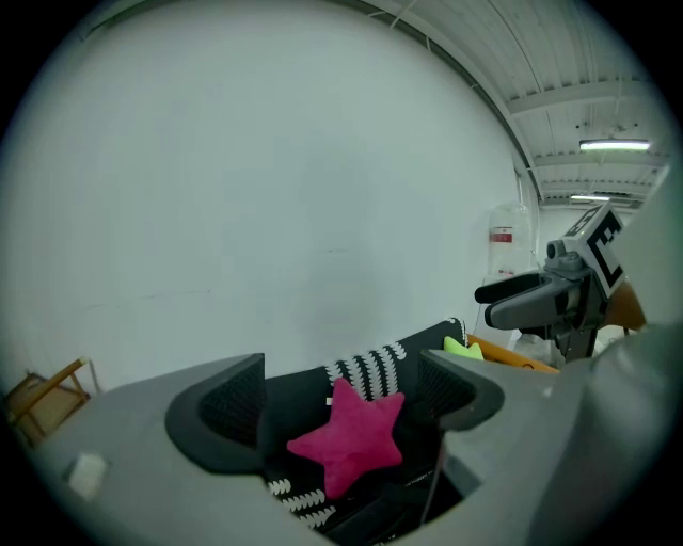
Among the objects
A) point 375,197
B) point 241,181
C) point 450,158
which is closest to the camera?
point 241,181

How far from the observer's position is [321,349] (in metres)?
0.468

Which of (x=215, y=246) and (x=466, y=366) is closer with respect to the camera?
(x=466, y=366)

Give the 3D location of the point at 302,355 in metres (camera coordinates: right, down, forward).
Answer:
(-0.119, 0.239, 0.446)

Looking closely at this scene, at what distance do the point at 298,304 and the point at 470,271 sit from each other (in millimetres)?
902

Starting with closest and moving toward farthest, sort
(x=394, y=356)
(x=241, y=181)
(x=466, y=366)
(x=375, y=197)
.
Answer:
(x=466, y=366) < (x=241, y=181) < (x=375, y=197) < (x=394, y=356)

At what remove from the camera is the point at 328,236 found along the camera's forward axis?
0.427 metres

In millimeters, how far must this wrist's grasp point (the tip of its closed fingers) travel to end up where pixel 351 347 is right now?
441

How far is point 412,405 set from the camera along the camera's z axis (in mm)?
517

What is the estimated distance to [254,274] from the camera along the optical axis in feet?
1.201

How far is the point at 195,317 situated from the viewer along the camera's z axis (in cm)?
31.6

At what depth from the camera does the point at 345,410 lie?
1.183 feet

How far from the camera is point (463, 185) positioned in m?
0.657

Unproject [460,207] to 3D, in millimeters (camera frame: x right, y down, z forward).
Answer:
(582, -338, 657)

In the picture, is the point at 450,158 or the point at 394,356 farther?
the point at 450,158

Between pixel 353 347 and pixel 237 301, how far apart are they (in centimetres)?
38.1

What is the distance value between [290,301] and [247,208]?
257 millimetres

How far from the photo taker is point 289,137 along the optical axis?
13.36 inches

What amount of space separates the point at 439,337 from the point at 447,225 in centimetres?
50.2

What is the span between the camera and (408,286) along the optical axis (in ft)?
1.874

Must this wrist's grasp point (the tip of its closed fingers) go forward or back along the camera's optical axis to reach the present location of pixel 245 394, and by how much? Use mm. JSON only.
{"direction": "back", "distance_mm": 32}

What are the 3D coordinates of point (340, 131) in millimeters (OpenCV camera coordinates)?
(-5, -434, 389)

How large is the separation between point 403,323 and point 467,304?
1.784 ft

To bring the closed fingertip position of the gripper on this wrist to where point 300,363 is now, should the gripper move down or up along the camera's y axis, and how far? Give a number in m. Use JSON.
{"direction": "down", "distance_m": 0.212}

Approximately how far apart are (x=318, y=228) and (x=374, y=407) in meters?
0.529

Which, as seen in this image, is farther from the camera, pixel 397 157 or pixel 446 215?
pixel 446 215

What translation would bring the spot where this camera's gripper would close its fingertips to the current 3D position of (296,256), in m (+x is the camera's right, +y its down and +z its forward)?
(-0.126, -0.103, 0.292)
